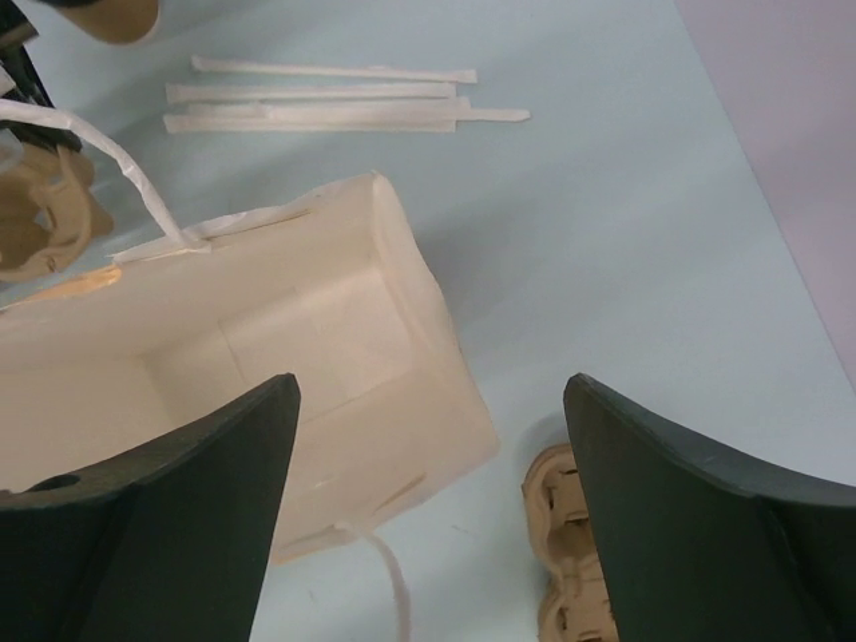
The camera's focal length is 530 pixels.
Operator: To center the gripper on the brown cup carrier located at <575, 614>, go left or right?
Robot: Right
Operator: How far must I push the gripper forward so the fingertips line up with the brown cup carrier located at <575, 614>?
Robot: 0.5 cm
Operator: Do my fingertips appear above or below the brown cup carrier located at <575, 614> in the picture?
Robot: Above
